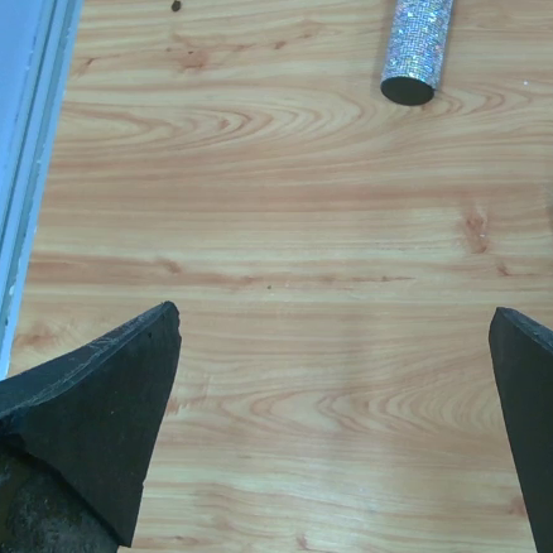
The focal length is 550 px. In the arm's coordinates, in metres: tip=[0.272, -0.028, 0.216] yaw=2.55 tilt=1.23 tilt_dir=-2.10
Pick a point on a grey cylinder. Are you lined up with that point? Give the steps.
Grey cylinder: at (409, 73)
Where the gripper would land if lowered straight down: (382, 388)
Gap right in the image ≈ 0.023 m
Gap up in the image ≈ 0.199 m
Image right, in the arm's axes = (cos(yaw), sin(yaw)) = (cos(2.55), sin(2.55)) = (-0.830, 0.558)
Image up, in the arm's axes = (-sin(yaw), cos(yaw)) = (-0.558, -0.830)
Move = gap right · image right + gap up · image up = 0.023 · (-0.830, 0.558) + 0.199 · (-0.558, -0.830) = (-0.130, -0.152) m
Goal = tip + move = (0.272, -0.028) + (-0.130, -0.152) = (0.142, -0.180) m
Distance to move = √((-0.130)² + (-0.152)²) = 0.200 m
Lined up (within 0.02 m)? 0.200 ≥ 0.02, so no
